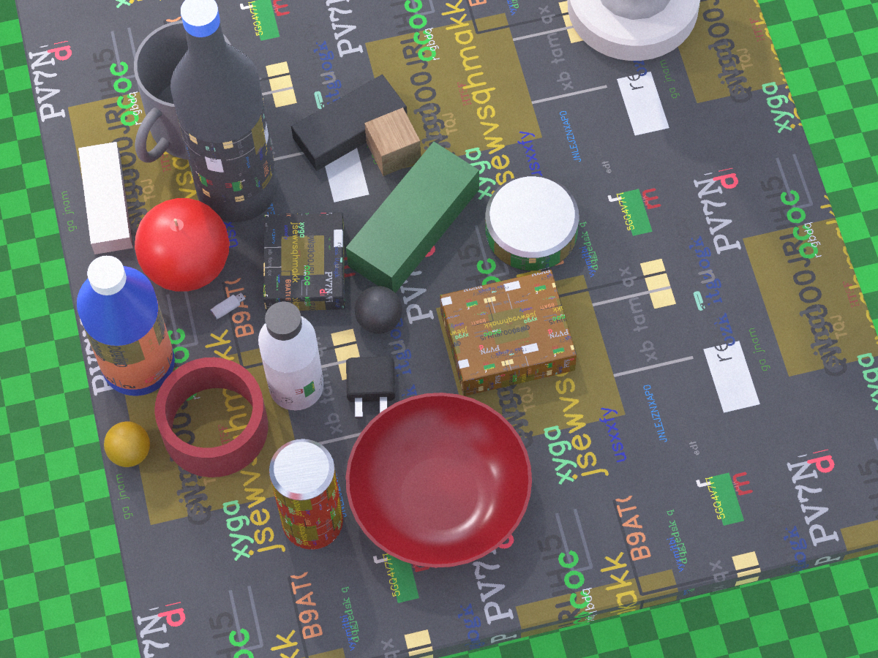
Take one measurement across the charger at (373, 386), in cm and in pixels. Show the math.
Actual size ~ 4.2 cm
Edge pixels: (347, 388), (394, 386)
Size in the image = sqrt((394 - 347)**2 + (388 - 386)**2) = 47 px
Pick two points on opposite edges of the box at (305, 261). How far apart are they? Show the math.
Actual size ~ 7.2 cm
Edge pixels: (264, 262), (344, 261)
Size in the image = sqrt((344 - 264)**2 + (262 - 261)**2) = 80 px
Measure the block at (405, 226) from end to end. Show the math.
Actual size ~ 14.0 cm
Edge pixels: (365, 277), (460, 158)
Size in the image = sqrt((460 - 365)**2 + (277 - 158)**2) = 152 px
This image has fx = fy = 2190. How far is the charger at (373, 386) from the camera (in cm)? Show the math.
Depth = focal length * actual size / size in the image = 2190 * 4.2 / 47 = 195.7 cm
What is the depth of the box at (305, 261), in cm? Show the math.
Depth = focal length * actual size / size in the image = 2190 * 7.2 / 80 = 197.1 cm
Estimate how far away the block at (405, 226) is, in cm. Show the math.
Depth = focal length * actual size / size in the image = 2190 * 14.0 / 152 = 201.7 cm
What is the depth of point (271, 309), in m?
1.83
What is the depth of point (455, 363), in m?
1.95
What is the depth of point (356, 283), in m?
2.00
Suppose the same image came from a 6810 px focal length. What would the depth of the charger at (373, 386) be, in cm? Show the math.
Depth = focal length * actual size / size in the image = 6810 * 4.2 / 47 = 608.6 cm
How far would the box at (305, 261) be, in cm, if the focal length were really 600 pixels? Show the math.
Depth = focal length * actual size / size in the image = 600 * 7.2 / 80 = 54.0 cm
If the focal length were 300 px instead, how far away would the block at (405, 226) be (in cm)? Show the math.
Depth = focal length * actual size / size in the image = 300 * 14.0 / 152 = 27.6 cm
